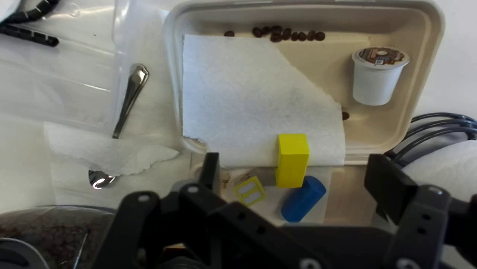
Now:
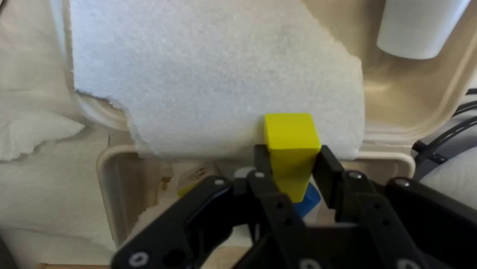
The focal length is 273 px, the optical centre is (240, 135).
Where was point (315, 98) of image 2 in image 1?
[315, 129]
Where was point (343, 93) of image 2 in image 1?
[333, 125]
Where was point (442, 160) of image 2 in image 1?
[405, 164]
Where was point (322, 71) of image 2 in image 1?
[319, 112]
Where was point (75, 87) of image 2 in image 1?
[183, 135]
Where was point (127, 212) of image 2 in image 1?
hidden
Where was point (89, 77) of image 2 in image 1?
[189, 129]
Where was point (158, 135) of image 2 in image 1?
[224, 156]
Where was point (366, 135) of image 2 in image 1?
[348, 150]
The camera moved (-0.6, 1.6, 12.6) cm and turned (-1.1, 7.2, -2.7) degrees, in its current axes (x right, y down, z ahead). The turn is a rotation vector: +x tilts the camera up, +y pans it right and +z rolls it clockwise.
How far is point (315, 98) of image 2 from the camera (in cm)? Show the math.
Match in image 1: (315, 129)
Lens distortion: small
Corrected for the turn = (315, 129) rotated by (1.1, -7.2, 2.7) degrees = (280, 127)
Disparity in x = 280 - 315 = -35 px
Pixels from centre = 280 - 240 = 40 px
Depth = (focal length * move right - pixels from centre * move ahead) / disparity = (273 * (-0.6) - 40 * 12.6) / (-35) = (-163.8 - 504) / (-35) = -667.8 / (-35) = 19.1 cm
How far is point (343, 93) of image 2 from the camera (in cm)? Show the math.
Match in image 1: (333, 125)
Lens distortion: small
Corrected for the turn = (333, 125) rotated by (1.1, -7.2, 2.7) degrees = (297, 124)
Disparity in x = 297 - 343 = -46 px
Pixels from centre = 297 - 240 = 57 px
Depth = (focal length * move right - pixels from centre * move ahead) / disparity = (273 * (-0.6) - 57 * 12.6) / (-46) = (-163.8 - 718.2) / (-46) = -882 / (-46) = 19.2 cm
